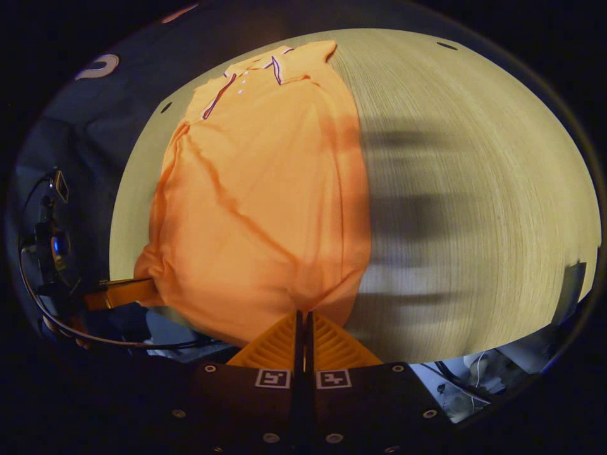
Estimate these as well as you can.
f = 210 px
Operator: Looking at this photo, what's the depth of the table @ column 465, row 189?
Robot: 12.9 centimeters
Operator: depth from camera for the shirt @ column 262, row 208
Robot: 18.6 centimeters
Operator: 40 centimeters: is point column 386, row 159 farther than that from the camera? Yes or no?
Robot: no
